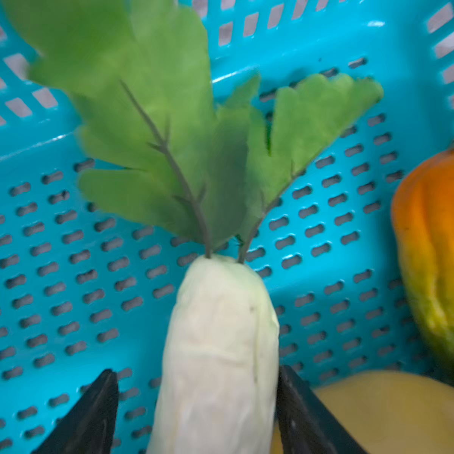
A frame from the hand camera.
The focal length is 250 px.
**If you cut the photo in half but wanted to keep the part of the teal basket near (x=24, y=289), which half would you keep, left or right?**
left

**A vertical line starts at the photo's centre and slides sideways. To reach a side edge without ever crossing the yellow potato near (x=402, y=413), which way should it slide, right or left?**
left

